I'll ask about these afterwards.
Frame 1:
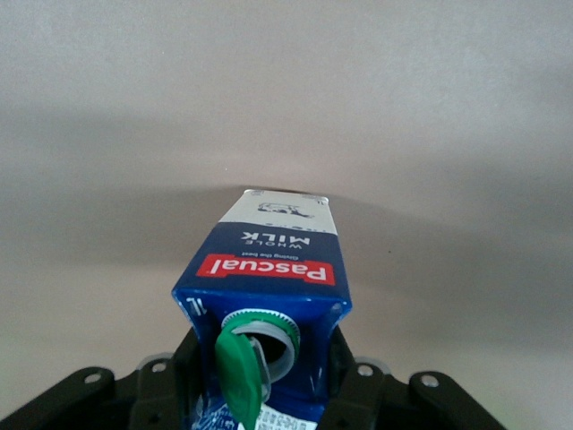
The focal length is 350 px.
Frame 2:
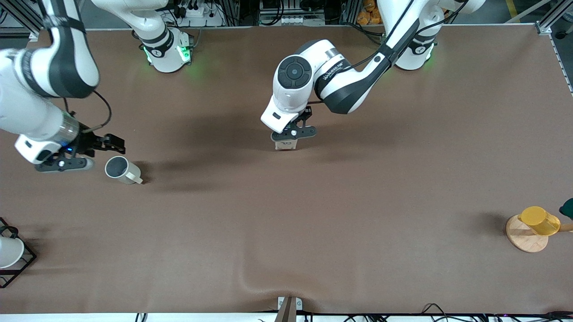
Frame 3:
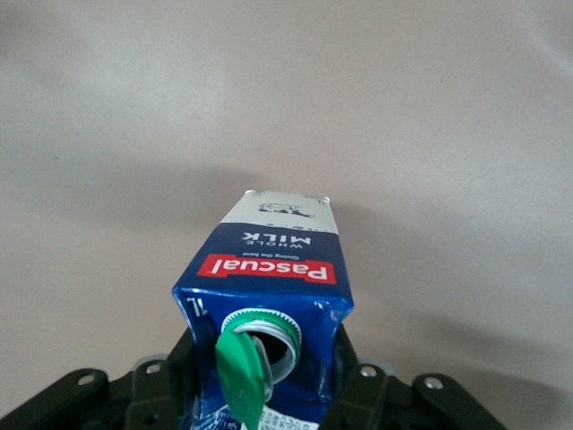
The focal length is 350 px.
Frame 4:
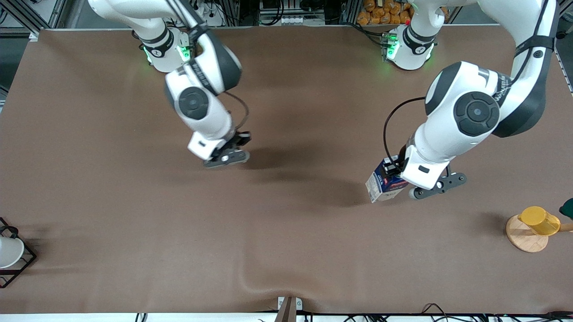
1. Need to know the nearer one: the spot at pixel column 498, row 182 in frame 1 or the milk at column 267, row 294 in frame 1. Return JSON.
{"answer": "milk at column 267, row 294 in frame 1"}
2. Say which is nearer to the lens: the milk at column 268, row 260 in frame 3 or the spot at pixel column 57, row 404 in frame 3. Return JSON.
{"answer": "spot at pixel column 57, row 404 in frame 3"}
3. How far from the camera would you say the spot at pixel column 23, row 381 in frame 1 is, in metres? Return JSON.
{"answer_m": 0.412}
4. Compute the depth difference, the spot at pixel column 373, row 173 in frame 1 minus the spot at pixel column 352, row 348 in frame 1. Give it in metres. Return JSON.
{"answer_m": -0.072}
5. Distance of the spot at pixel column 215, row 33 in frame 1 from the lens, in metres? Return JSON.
{"answer_m": 0.292}
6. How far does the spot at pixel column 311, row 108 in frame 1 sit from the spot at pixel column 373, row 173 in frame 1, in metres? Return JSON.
{"answer_m": 0.086}
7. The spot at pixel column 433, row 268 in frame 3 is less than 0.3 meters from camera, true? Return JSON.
{"answer": false}
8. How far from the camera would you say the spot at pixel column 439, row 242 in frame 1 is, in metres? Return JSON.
{"answer_m": 0.366}
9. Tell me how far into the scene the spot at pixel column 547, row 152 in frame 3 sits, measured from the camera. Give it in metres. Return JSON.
{"answer_m": 0.418}
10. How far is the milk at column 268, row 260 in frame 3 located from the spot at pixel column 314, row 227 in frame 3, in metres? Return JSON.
{"answer_m": 0.049}
